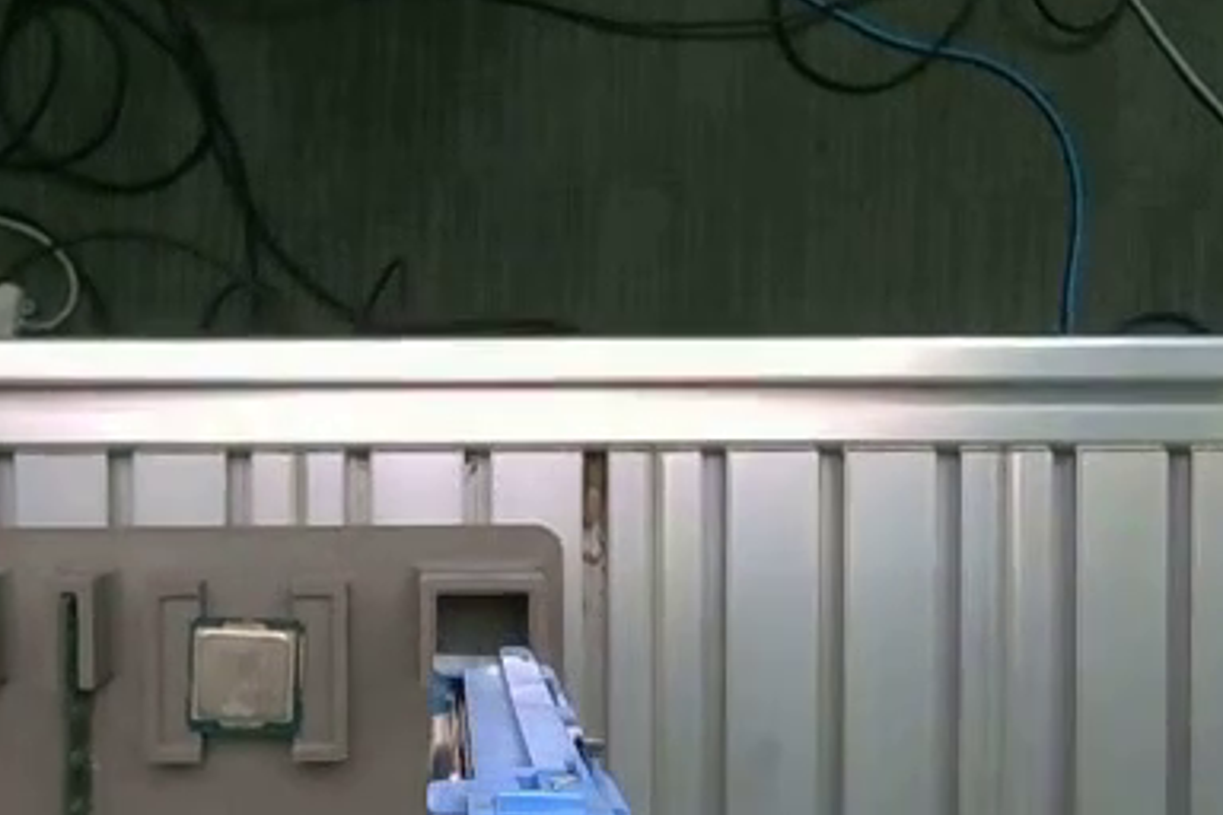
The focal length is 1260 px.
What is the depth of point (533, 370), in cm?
42.4
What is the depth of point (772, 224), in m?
1.27
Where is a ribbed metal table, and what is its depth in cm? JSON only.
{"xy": [960, 749], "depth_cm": 42.7}
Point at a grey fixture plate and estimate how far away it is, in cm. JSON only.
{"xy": [55, 803], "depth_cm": 41.1}
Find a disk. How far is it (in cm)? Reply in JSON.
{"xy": [530, 803], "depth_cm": 14.6}
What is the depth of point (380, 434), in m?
0.42
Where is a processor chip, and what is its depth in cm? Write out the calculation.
Position in the image: (243, 679)
Opposite edges: (245, 622), (245, 733)
Size in pixels = 733 - 622 = 111 px
Physical size ≈ 3.6 cm
Distance from the camera = focal length * physical size / size in pixels = 1260 * 3.6 / 111 = 40.9 cm
